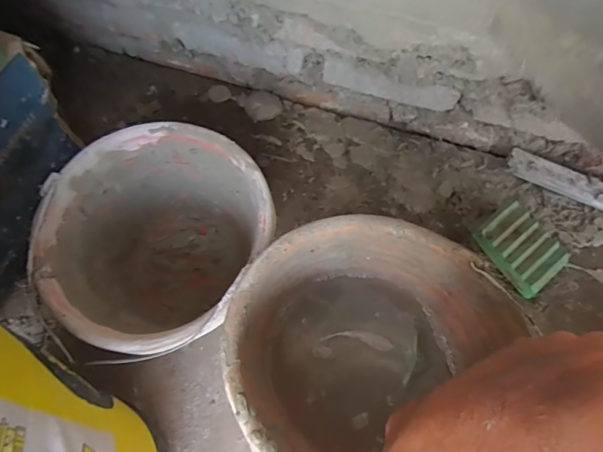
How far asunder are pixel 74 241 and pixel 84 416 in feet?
0.66

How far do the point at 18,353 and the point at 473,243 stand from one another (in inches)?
21.86

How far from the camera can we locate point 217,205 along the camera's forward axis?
552mm

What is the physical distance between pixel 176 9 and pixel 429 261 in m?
0.46

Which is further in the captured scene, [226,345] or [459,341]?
[459,341]

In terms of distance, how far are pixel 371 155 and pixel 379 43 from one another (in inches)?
7.03

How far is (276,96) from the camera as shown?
67.6cm

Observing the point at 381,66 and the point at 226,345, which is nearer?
the point at 226,345

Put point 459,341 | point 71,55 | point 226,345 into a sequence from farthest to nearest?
point 71,55
point 459,341
point 226,345

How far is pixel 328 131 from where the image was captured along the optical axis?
66.0 centimetres

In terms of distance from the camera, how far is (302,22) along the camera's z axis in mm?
526

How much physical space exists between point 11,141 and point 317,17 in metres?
0.36

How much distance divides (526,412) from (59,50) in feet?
2.53

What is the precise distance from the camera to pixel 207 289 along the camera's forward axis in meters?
0.53

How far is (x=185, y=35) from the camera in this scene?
618 millimetres

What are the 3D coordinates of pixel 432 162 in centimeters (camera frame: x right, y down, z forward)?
(19.7, -9.3, 64.3)

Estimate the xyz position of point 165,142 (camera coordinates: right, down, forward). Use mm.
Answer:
(-155, -94, 484)

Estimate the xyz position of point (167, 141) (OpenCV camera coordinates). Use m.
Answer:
(-0.154, -0.094, 0.483)

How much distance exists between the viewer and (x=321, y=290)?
48.4 cm

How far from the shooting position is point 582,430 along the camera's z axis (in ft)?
0.51

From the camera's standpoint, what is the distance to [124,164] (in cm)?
48.8

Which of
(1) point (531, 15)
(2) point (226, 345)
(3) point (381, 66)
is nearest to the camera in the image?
(2) point (226, 345)

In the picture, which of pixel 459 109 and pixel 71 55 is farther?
pixel 71 55
